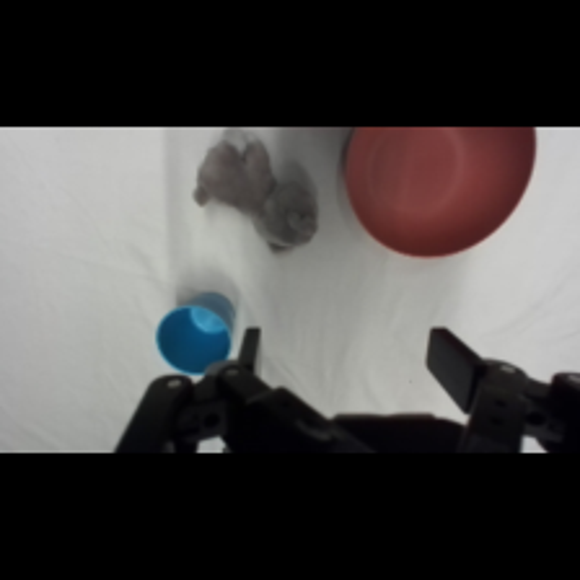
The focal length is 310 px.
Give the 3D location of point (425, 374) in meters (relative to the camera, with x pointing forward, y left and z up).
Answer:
(0.426, -0.184, -0.110)

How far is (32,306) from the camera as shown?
1.329ft

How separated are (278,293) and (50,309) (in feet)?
0.974

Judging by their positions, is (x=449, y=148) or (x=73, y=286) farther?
(x=73, y=286)

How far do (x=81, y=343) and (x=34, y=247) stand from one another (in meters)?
0.133

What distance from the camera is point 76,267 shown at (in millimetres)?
389

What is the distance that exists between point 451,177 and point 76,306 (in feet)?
1.585

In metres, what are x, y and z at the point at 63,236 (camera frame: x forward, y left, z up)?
(0.378, 0.275, 0.069)

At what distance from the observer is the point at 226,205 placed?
0.366 m

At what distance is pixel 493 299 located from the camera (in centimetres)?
39.5

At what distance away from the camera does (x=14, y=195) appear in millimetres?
365

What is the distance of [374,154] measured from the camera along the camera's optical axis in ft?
1.132

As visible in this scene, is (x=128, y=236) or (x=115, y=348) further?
(x=115, y=348)

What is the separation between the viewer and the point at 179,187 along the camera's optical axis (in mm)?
361

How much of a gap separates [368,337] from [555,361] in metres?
0.254

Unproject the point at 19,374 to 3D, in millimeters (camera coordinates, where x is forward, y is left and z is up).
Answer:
(434, 377, -112)

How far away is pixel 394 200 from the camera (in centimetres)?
35.8

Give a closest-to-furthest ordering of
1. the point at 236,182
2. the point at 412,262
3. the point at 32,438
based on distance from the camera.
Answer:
the point at 236,182
the point at 412,262
the point at 32,438

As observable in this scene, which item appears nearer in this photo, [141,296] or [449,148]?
[449,148]

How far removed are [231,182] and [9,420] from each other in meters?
0.477

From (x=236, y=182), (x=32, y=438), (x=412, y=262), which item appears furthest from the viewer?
(x=32, y=438)

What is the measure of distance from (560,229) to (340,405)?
35.0 cm

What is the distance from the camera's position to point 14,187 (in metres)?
0.363
